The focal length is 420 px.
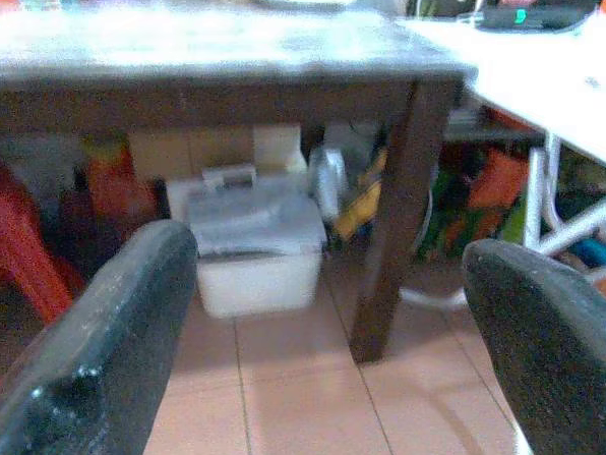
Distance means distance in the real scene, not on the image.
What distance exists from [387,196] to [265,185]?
0.433 m

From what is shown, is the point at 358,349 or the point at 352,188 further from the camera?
the point at 352,188

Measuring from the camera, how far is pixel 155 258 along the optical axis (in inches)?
3.08

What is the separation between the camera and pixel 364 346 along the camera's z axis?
935mm

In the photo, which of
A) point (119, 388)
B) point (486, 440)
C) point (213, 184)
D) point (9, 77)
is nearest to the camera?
point (119, 388)

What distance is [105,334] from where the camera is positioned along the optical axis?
0.199 ft

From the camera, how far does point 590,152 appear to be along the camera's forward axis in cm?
41.9

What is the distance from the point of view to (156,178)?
1050 mm

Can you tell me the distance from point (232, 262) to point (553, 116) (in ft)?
2.227

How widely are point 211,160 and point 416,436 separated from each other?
780mm

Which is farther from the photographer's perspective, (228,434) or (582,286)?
(228,434)

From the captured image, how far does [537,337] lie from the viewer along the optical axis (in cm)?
7.3

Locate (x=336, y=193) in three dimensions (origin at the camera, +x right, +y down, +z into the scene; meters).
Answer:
(0.088, -0.088, 1.090)

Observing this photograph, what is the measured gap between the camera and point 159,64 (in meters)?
0.450

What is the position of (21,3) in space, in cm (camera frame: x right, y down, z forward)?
(-45.1, -35.9, 66.0)

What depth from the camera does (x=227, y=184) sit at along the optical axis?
1.038 metres

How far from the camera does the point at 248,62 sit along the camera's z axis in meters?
0.471

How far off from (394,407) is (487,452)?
0.197 m

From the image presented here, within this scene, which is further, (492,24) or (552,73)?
(492,24)

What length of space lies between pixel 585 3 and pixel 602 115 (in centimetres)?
68.6

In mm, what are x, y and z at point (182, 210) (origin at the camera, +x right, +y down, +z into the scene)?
(-310, -45, 1073)

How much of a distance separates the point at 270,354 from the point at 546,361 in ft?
3.165

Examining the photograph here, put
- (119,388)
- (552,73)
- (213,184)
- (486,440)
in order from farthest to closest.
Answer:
(213,184) → (486,440) → (552,73) → (119,388)
